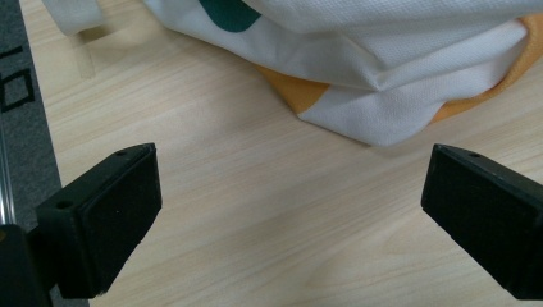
depth of the surface at (488, 202)
About 2.8 in

Estimate how far from the lens the surface at (259, 155) is.
About 6.2 in

the depth at the surface at (227, 73)?
About 6.6 in

How far does the camera sit from the surface at (466, 186)?
About 3.0 in

Can you estimate how far the surface at (97, 189) is from the surface at (288, 242)?
About 4.1 in

How much is the distance from the surface at (227, 73) to the surface at (488, 202)?
About 5.5 in

